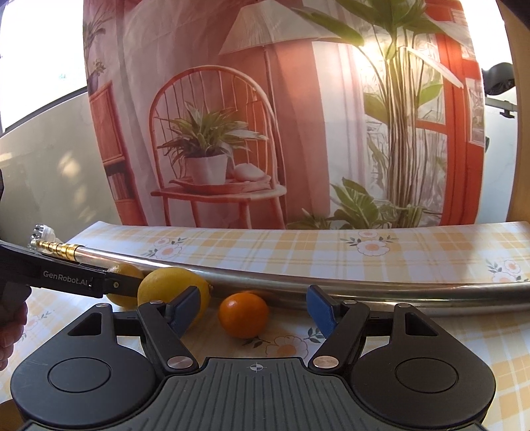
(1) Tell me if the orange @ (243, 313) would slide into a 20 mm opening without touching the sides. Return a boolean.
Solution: false
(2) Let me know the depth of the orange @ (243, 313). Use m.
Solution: about 0.174 m
